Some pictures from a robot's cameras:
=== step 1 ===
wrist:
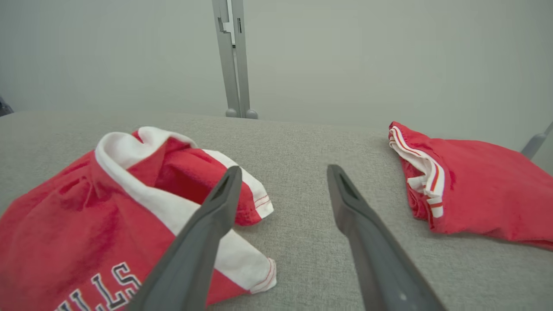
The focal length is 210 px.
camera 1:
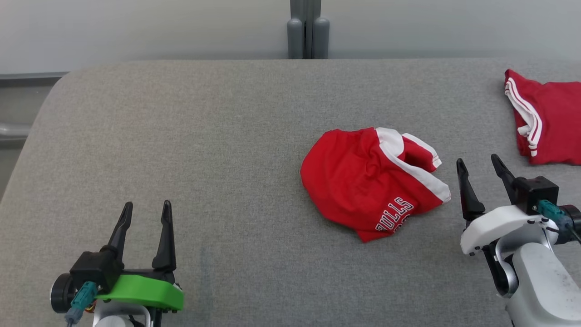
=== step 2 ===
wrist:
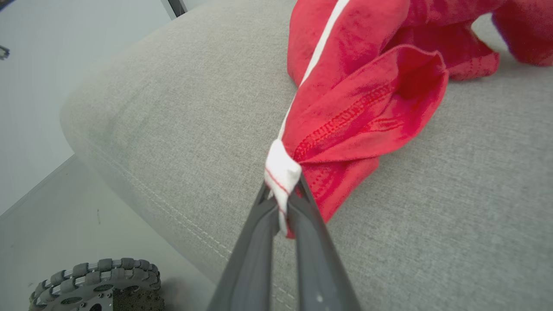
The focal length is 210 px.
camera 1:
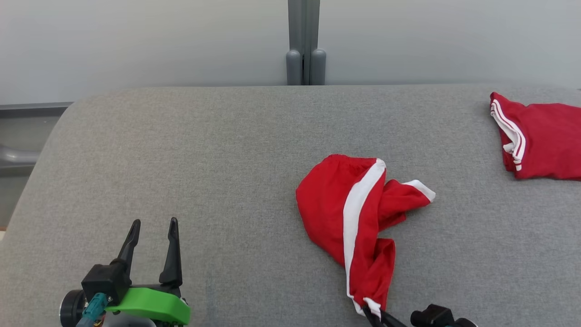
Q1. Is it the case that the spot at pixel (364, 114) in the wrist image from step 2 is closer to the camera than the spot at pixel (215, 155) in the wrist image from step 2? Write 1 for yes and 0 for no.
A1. 1

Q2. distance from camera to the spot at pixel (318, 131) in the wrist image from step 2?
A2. 10.2 cm.

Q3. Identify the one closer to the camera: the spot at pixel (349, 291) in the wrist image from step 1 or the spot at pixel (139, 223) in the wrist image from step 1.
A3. The spot at pixel (139, 223) in the wrist image from step 1.

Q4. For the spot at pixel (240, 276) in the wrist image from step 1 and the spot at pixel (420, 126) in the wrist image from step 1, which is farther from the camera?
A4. The spot at pixel (420, 126) in the wrist image from step 1.

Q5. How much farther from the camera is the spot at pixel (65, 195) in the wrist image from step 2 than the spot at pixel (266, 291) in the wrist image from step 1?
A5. 54.4 cm.

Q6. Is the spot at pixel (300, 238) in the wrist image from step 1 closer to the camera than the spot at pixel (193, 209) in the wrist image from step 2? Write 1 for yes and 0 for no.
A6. 0

